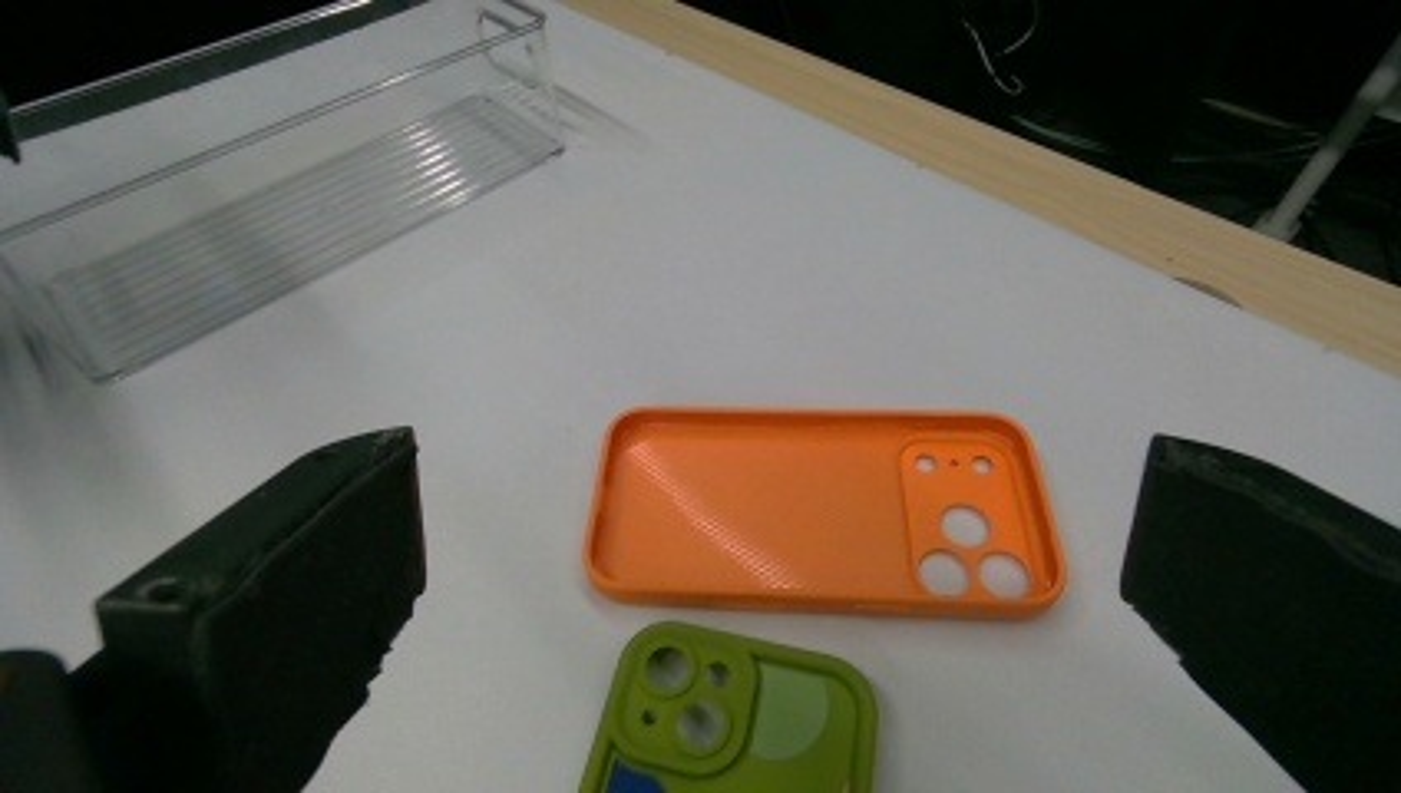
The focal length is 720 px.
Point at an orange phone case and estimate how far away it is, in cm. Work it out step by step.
Location: (824, 510)
Edge pixels: (593, 505), (1053, 516)
Apparent span = √((1053 - 593)² + (516 - 505)²) = 460 px
Physical span ≈ 15.3 cm
Depth = focal length × physical span / apparent span = 720 × 15.3 / 460 = 23.9 cm
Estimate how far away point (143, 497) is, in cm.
26.7
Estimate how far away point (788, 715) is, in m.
0.199
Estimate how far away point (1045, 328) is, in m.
0.301
